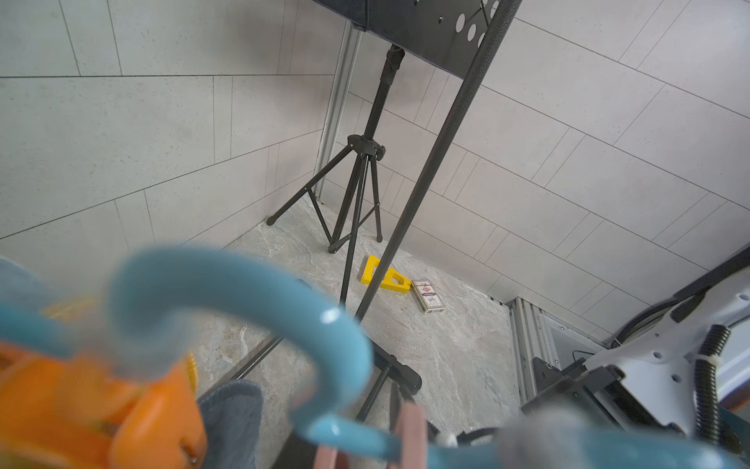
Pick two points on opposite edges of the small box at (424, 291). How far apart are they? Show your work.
Physical size ≈ 9.0 cm
Edges: (419, 280), (435, 312)
Size in pixels = √((435 − 419)² + (312 − 280)²) = 36 px
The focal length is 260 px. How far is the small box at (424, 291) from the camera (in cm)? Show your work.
Depth = focal length × physical size ÷ size in pixels = 260 × 9.0 ÷ 36 = 65.0 cm
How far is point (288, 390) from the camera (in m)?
0.420
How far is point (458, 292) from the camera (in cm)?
75.3
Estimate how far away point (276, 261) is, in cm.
60.4
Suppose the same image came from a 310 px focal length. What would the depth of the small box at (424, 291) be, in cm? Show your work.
Depth = focal length × physical size ÷ size in pixels = 310 × 9.0 ÷ 36 = 77.5 cm
